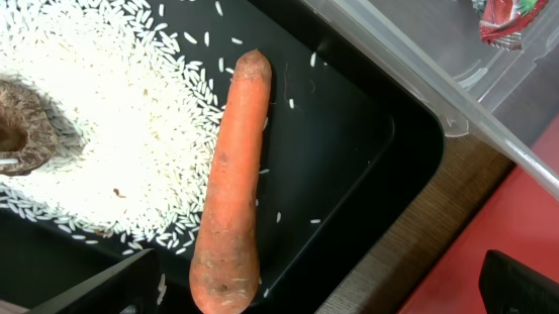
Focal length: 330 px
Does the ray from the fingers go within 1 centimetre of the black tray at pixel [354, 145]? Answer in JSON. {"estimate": false}
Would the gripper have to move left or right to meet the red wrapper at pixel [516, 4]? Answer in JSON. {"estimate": "right"}
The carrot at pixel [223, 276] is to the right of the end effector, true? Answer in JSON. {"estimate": false}
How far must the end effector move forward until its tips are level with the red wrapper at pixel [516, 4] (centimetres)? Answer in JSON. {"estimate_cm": 10.1}
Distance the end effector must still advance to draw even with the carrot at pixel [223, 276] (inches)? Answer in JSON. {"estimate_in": 2.1}
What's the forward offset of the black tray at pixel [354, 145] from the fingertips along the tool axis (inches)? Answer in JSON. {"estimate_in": 4.2}
